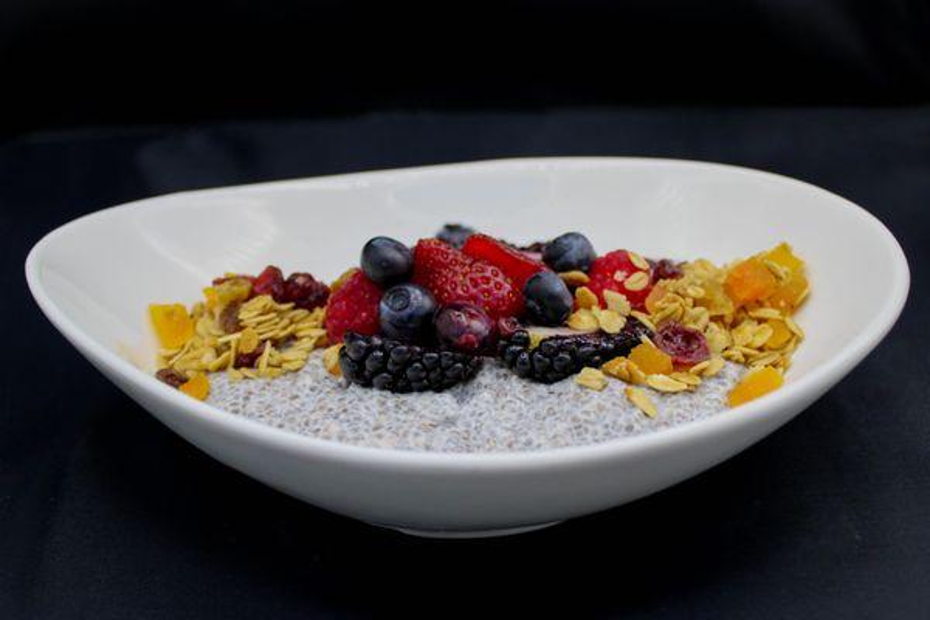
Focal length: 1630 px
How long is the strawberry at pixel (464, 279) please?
29 mm

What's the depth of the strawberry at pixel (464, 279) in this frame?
395 mm

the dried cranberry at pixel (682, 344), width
9 mm

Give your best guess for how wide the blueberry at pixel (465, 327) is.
15 mm

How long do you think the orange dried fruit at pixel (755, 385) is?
14 mm

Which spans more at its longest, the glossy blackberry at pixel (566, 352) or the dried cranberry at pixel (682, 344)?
the glossy blackberry

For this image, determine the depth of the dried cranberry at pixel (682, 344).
391 mm

